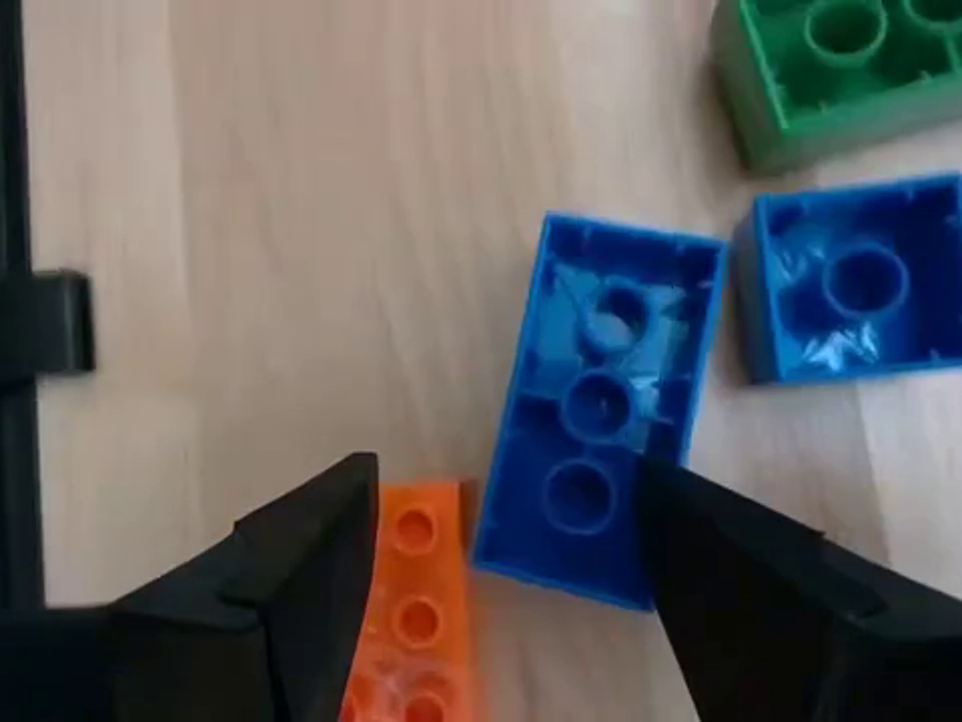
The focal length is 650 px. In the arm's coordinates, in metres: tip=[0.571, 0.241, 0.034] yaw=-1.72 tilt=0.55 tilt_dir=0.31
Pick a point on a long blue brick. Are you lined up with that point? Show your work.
Long blue brick: pixel (600, 430)
Spot straight below the gripper: (521, 472)
Error right in the image ≈ 0.014 m
Error up in the image ≈ 0.007 m
Image right, in the arm's axes = (cos(yaw), sin(yaw)) = (cos(-1.72), sin(-1.72)) = (-0.149, -0.989)
Image up, in the arm's axes = (-sin(yaw), cos(yaw)) = (0.989, -0.149)
Move = error right * image right + error up * image up = 0.014 * (-0.149, -0.989) + 0.007 * (0.989, -0.149) = (0.005, -0.015) m
New position = tip + move = (0.571, 0.241) + (0.005, -0.015) = (0.576, 0.226) m
Distance to move = sqrt(0.005^2 + (-0.015)^2) = 0.016 m
Lined up (within 0.02 m)? 0.016 < 0.02, so yes
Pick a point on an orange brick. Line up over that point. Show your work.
Orange brick: pixel (413, 590)
Spot straight below the gripper: (521, 472)
Error right in the image ≈ -0.020 m
Error up in the image ≈ -0.021 m
Image right, in the arm's axes = (cos(yaw), sin(yaw)) = (cos(-1.72), sin(-1.72)) = (-0.149, -0.989)
Image up, in the arm's axes = (-sin(yaw), cos(yaw)) = (0.989, -0.149)
Move = error right * image right + error up * image up = -0.020 * (-0.149, -0.989) + (-0.021) * (0.989, -0.149) = (-0.018, 0.023) m
New position = tip + move = (0.571, 0.241) + (-0.018, 0.023) = (0.553, 0.264) m
Distance to move = sqrt((-0.018)^2 + 0.023^2) = 0.029 m
Lined up before moving (within 0.02 m)? 0.029 >= 0.02, so no
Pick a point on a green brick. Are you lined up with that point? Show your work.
Green brick: pixel (870, 71)
Spot straight below the gripper: (521, 472)
Error right in the image ≈ 0.062 m
Error up in the image ≈ 0.071 m
Image right, in the arm's axes = (cos(yaw), sin(yaw)) = (cos(-1.72), sin(-1.72)) = (-0.149, -0.989)
Image up, in the arm's axes = (-sin(yaw), cos(yaw)) = (0.989, -0.149)
Move = error right * image right + error up * image up = 0.062 * (-0.149, -0.989) + 0.071 * (0.989, -0.149) = (0.061, -0.072) m
New position = tip + move = (0.571, 0.241) + (0.061, -0.072) = (0.632, 0.169) m
Distance to move = sqrt(0.061^2 + (-0.072)^2) = 0.094 m
Lined up (within 0.02 m)? 0.094 >= 0.02, so no
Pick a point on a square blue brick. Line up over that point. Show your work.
Square blue brick: pixel (860, 283)
Spot straight below the gripper: (521, 472)
Error right in the image ≈ 0.058 m
Error up in the image ≈ 0.033 m
Image right, in the arm's axes = (cos(yaw), sin(yaw)) = (cos(-1.72), sin(-1.72)) = (-0.149, -0.989)
Image up, in the arm's axes = (-sin(yaw), cos(yaw)) = (0.989, -0.149)
Move = error right * image right + error up * image up = 0.058 * (-0.149, -0.989) + 0.033 * (0.989, -0.149) = (0.024, -0.062) m
New position = tip + move = (0.571, 0.241) + (0.024, -0.062) = (0.595, 0.179) m
Distance to move = sqrt(0.024^2 + (-0.062)^2) = 0.066 m
Lined up before moving (within 0.02 m)? 0.066 >= 0.02, so no
